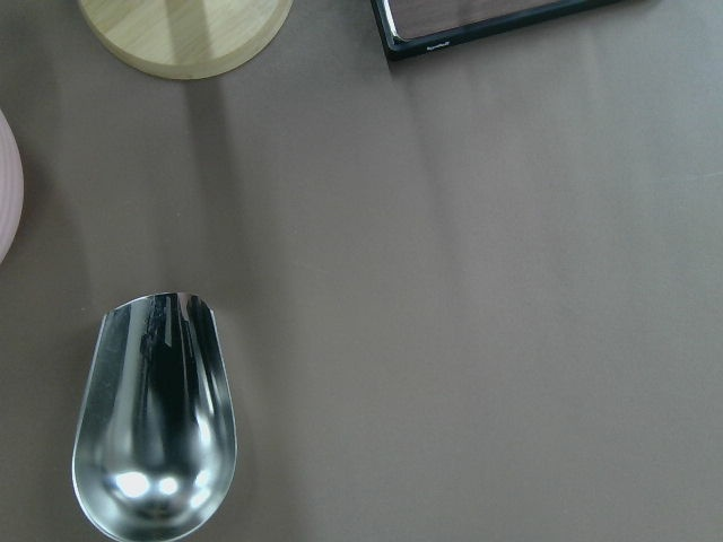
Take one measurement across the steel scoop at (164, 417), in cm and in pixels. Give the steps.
Real size ≈ 9.3 cm
Opposite edges: (79, 417), (234, 417)
Size in pixels = 234 - 79 = 155 px
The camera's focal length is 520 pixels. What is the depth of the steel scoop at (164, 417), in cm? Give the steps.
Depth = focal length * real size / size in pixels = 520 * 9.3 / 155 = 31.2 cm
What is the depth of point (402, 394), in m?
0.349
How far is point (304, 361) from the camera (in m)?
0.349
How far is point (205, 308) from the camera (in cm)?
34.5
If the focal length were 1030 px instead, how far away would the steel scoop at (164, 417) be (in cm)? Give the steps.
Depth = focal length * real size / size in pixels = 1030 * 9.3 / 155 = 61.8 cm
